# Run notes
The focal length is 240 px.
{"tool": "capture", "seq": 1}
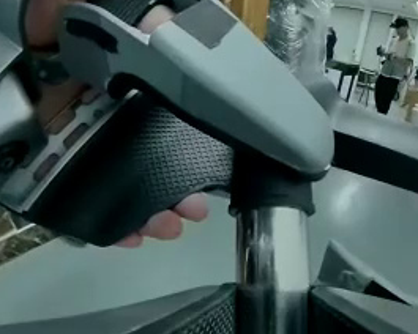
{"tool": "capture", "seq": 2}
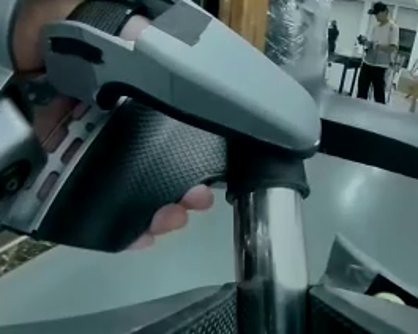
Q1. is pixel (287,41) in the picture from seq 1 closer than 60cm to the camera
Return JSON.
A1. {"answer": false}

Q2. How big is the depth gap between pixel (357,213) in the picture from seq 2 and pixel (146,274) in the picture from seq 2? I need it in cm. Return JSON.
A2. {"answer_cm": 15.2}

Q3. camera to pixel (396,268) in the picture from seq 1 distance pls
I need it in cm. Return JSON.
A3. {"answer_cm": 69.9}

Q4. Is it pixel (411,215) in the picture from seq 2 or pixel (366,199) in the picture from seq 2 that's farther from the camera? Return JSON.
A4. {"answer": "pixel (366,199) in the picture from seq 2"}

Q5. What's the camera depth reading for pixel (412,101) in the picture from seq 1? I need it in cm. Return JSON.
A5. {"answer_cm": 337.5}

